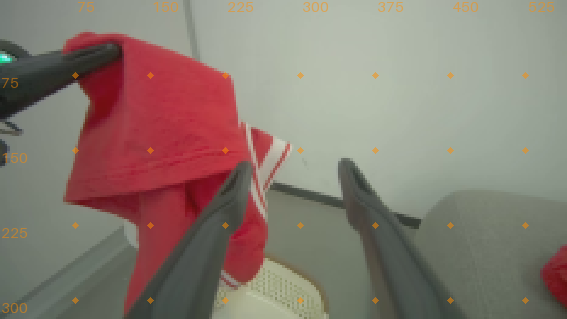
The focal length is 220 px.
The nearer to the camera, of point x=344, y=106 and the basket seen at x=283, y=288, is the basket seen at x=283, y=288.
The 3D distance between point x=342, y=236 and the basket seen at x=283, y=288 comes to 14.1 inches.
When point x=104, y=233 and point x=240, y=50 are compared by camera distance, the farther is point x=240, y=50.
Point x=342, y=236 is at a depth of 32.8 inches.
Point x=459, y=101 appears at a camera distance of 23.1 inches.
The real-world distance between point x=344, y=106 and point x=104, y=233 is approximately 35.6 inches.
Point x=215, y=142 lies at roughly 5.8 inches from the camera.
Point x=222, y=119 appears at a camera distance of 6.2 inches.
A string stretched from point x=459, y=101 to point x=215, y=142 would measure 28.1 inches.
